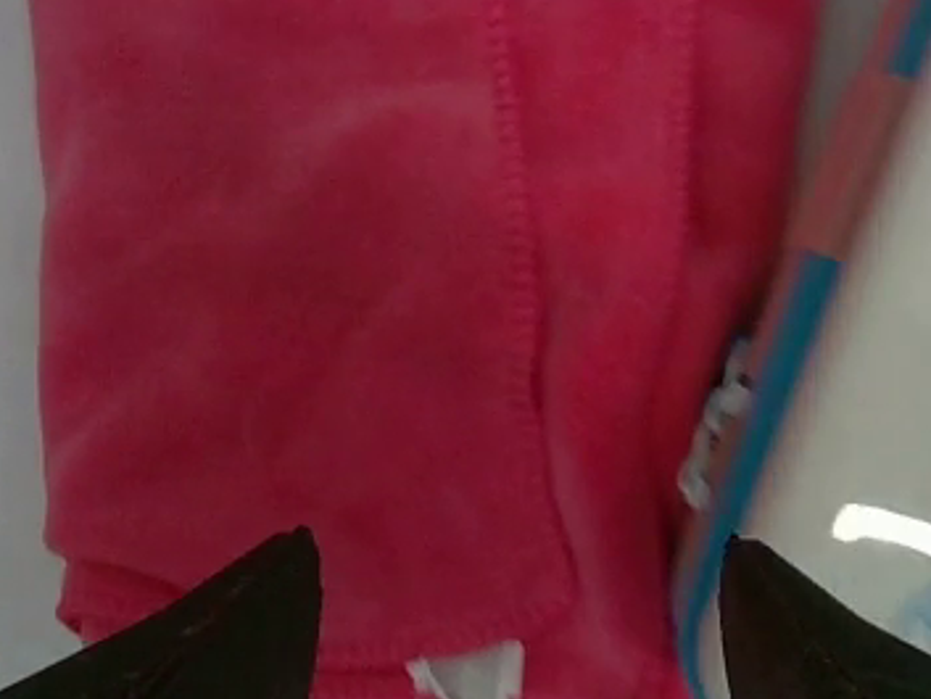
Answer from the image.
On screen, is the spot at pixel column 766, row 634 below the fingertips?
Yes
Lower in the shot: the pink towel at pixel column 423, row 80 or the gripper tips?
The gripper tips
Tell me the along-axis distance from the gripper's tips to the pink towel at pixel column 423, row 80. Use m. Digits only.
0.113
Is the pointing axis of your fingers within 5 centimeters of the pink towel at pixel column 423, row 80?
Yes
